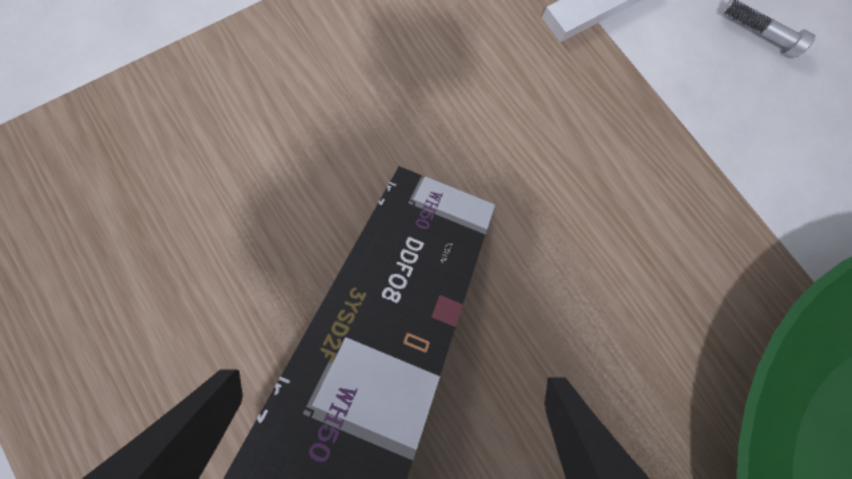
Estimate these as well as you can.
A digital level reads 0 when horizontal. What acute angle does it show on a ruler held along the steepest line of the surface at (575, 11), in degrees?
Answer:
approximately 0°
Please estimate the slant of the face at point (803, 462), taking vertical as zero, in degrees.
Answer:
approximately 90°
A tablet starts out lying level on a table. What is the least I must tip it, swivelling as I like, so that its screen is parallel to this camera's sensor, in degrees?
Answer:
approximately 13°
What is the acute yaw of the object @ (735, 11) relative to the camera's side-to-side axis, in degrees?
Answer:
approximately 32°
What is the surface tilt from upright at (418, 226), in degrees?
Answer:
approximately 67°
